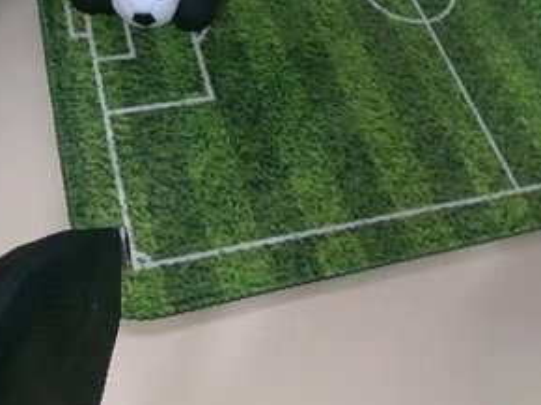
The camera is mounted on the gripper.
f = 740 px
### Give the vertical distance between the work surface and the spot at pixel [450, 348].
It's 0.0 centimetres up.

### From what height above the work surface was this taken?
It's 15.9 centimetres up.

